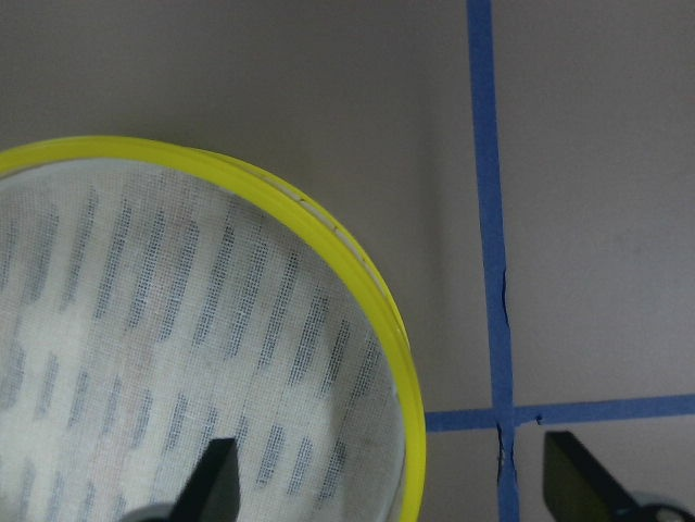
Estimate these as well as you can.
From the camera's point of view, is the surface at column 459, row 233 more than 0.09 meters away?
Yes.
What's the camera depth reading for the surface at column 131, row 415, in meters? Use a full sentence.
The estimated depth of the surface at column 131, row 415 from the camera is 0.212 meters.
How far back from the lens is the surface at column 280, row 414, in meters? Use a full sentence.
The distance between the camera and the surface at column 280, row 414 comes out to 0.207 meters.
